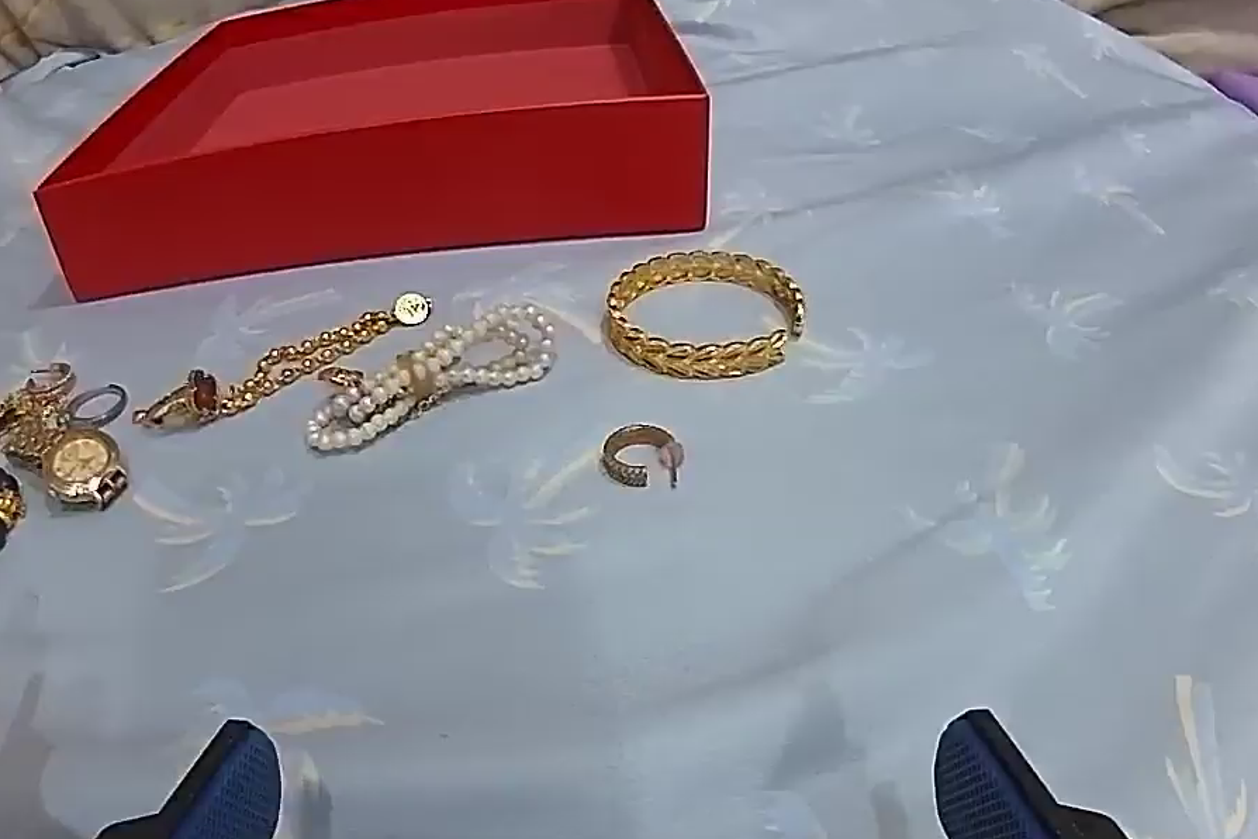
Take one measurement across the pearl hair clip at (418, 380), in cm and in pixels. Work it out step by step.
Physical span ≈ 7.3 cm
Endpoints: (309, 422), (552, 329)
Span in the image = sqrt((552 - 309)^2 + (422 - 329)^2) = 260 px
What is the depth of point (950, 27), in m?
0.432
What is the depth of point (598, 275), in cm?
27.1
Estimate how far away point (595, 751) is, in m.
0.151
